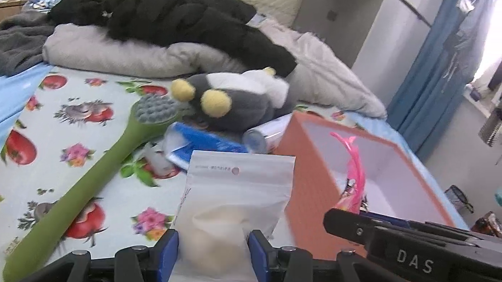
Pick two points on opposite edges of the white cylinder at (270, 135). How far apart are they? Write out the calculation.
Real size ≈ 5.5 cm
Opposite edges: (265, 123), (275, 148)
Size in pixels = √((275 − 265)² + (148 − 123)²) = 27 px
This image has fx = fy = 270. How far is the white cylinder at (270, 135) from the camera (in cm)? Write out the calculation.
Depth = focal length × real size ÷ size in pixels = 270 × 5.5 ÷ 27 = 55.0 cm
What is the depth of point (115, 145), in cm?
41.7
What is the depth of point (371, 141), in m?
0.525
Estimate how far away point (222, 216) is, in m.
0.151
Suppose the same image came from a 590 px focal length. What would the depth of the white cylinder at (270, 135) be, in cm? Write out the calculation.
Depth = focal length × real size ÷ size in pixels = 590 × 5.5 ÷ 27 = 120.2 cm
